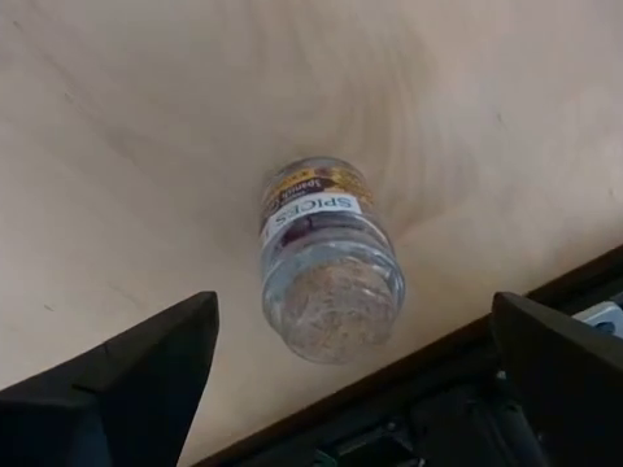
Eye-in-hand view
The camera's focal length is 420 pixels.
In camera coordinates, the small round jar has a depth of four inches.
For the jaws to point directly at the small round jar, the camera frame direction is up.
